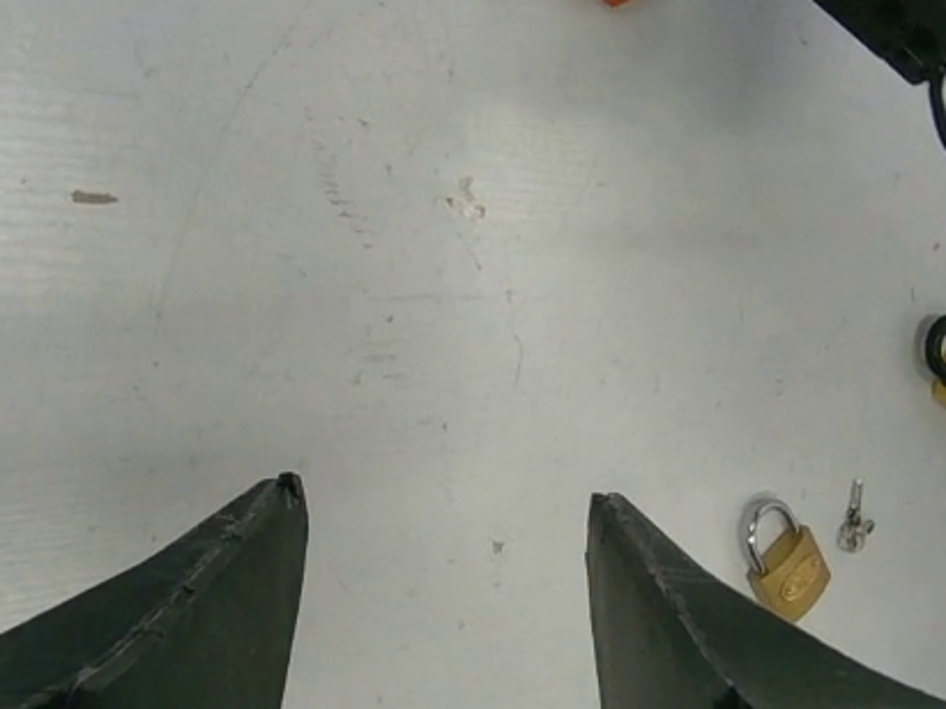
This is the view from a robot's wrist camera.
how wide the brass padlock is? 34 millimetres.
What's the camera depth reading for the brass padlock? 442 millimetres.
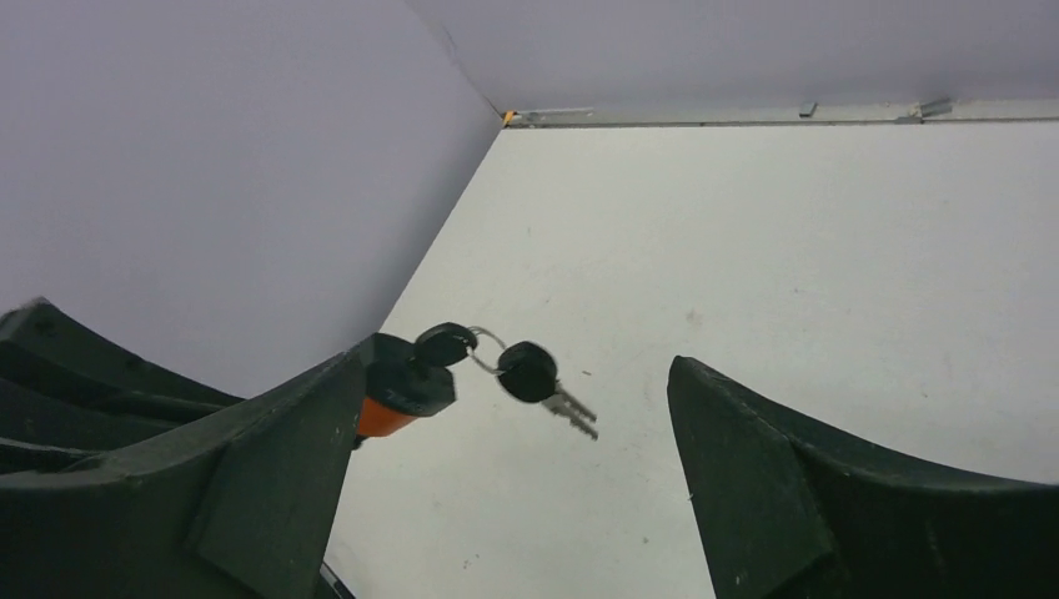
how wide the key at pixel x=442, y=346 is? 17 millimetres.
What's the camera depth reading for the key at pixel x=442, y=346? 207 millimetres.
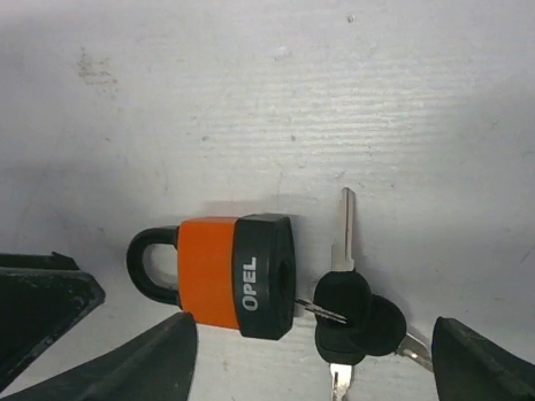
how wide the padlock is? 41 millimetres.
What's the camera depth reading for the padlock? 182 millimetres.
